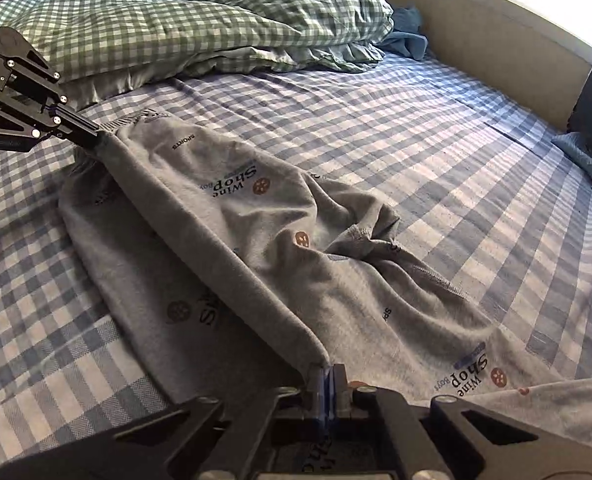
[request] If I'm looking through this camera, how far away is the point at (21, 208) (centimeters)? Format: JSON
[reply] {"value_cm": 29.5}
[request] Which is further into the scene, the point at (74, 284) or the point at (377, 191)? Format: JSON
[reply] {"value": "point at (377, 191)"}
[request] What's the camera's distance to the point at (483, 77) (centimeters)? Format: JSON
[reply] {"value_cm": 91.2}
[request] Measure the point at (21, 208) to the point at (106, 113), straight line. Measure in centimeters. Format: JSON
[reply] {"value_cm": 20.2}
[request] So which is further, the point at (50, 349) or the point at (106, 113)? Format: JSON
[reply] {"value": "point at (106, 113)"}
